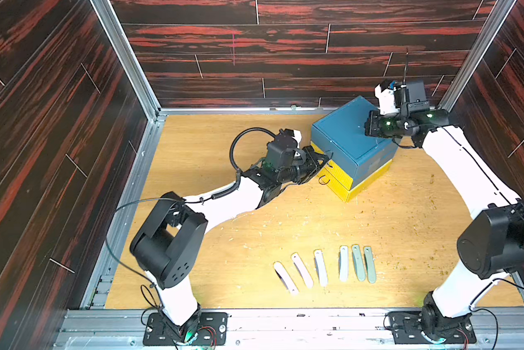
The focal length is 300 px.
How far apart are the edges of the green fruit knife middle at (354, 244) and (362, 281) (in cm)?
9.8
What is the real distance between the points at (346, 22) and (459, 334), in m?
0.897
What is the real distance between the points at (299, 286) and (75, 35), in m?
0.898
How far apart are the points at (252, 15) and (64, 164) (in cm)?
66.0
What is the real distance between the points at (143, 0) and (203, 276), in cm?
82.1
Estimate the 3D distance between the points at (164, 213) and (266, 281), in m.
0.450
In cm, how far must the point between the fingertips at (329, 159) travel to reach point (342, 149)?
5.0
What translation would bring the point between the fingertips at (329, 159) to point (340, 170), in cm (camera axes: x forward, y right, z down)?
2.3, 3.6, 3.4
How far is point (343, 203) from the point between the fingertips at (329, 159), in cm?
19.7
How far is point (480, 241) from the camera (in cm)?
47.2
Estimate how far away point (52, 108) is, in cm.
72.9
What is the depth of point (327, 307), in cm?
79.1
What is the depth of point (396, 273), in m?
0.845
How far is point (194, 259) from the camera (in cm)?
50.3
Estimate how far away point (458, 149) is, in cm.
54.5
